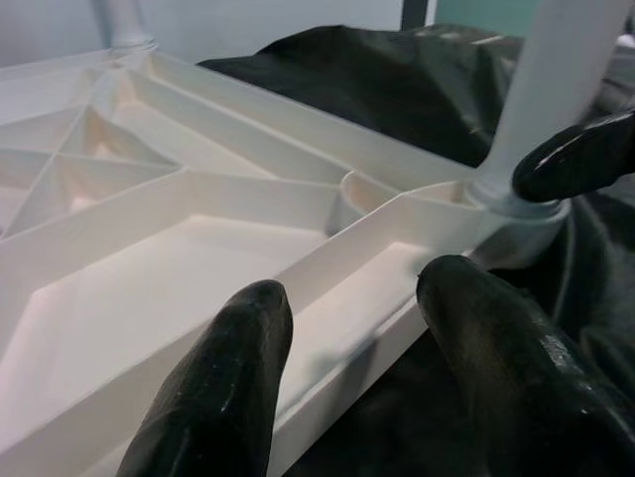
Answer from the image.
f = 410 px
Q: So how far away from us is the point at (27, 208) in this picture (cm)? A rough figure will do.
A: 22 cm.
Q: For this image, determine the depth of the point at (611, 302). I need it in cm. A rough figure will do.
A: 20 cm.
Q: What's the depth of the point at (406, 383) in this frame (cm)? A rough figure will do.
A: 16 cm.
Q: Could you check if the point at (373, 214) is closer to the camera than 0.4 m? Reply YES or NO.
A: YES.
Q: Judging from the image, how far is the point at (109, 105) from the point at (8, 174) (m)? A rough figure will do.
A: 0.12 m.
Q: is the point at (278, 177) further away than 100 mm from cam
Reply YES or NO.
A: YES.
